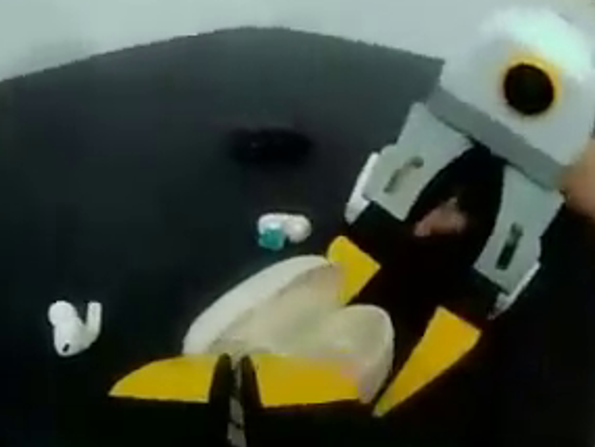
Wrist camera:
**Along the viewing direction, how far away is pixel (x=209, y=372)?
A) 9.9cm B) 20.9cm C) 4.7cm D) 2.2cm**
A) 9.9cm

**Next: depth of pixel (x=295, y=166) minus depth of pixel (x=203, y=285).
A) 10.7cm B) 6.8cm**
A) 10.7cm

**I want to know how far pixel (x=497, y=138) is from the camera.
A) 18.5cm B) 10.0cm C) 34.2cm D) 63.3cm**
A) 18.5cm

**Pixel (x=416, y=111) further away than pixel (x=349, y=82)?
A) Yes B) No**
B) No

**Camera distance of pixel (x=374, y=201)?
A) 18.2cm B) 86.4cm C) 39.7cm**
A) 18.2cm

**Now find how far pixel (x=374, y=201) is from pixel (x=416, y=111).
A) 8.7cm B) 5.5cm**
B) 5.5cm

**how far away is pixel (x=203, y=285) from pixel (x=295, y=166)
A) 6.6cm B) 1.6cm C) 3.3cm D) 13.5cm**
D) 13.5cm

